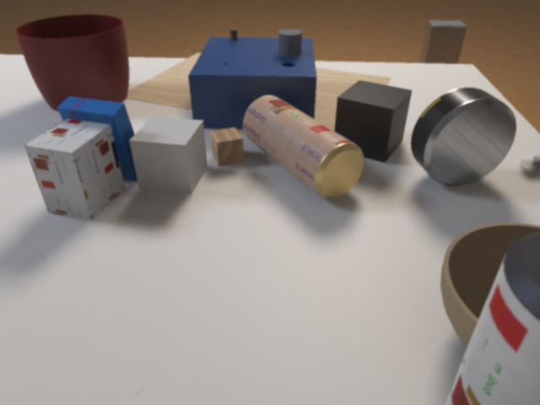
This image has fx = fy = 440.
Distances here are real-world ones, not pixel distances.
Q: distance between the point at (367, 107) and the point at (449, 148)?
Approximately 0.088 meters.
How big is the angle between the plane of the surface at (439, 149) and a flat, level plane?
Approximately 90°.
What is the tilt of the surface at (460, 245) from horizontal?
Approximately 85°.
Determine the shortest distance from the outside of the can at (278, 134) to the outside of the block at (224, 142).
Approximately 0.009 meters.
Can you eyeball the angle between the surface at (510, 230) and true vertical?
Approximately 2°.
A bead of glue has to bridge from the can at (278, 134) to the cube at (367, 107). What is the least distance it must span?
Approximately 0.026 meters.
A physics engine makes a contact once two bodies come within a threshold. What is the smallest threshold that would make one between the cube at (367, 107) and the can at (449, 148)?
Approximately 0.024 meters.
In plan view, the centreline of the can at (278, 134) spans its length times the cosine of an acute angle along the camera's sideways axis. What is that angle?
Approximately 58°.
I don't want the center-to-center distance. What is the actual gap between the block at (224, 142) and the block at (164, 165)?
Approximately 0.011 meters.
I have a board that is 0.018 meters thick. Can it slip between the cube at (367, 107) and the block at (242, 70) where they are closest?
Yes.
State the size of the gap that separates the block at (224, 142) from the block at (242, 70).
Approximately 0.050 meters.
